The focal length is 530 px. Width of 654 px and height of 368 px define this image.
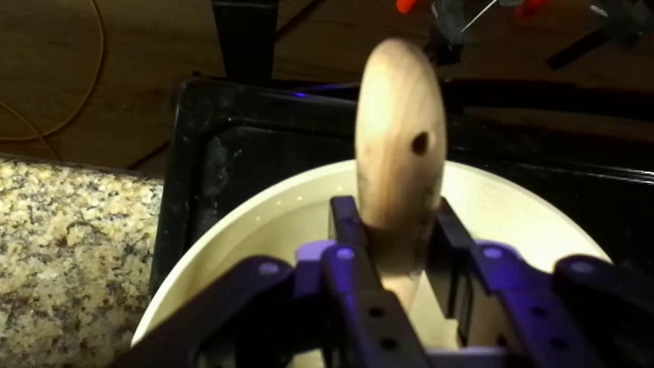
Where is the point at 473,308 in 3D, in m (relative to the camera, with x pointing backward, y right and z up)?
(-0.128, 0.034, -0.029)

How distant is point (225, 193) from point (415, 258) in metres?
0.210

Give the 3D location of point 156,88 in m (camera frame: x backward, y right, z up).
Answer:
(-1.237, -0.403, 0.226)

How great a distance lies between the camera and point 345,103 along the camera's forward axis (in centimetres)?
35.7

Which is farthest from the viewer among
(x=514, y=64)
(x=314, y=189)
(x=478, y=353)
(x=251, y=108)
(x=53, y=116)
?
(x=514, y=64)

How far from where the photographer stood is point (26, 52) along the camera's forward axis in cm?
120.3

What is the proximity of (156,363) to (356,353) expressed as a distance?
0.035m

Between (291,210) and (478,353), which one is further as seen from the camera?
(291,210)

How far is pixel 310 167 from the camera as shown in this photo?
35.6 centimetres

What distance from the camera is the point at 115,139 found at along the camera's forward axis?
121.6 cm

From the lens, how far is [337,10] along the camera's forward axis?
1.323m

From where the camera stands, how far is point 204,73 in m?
1.257

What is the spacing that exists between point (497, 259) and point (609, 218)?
0.293 meters

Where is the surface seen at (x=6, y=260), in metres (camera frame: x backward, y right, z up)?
(-0.371, -0.230, -0.055)

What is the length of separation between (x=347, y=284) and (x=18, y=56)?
4.397ft

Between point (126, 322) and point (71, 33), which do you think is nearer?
point (126, 322)

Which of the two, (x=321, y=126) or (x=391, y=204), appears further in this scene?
(x=321, y=126)

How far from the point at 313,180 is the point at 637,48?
4.667 ft

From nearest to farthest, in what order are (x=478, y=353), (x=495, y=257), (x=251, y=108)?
(x=478, y=353), (x=495, y=257), (x=251, y=108)

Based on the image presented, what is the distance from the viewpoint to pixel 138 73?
1235 millimetres

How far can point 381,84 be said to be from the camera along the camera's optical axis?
0.137m

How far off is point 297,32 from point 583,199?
1033mm

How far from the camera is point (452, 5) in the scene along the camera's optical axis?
0.476m
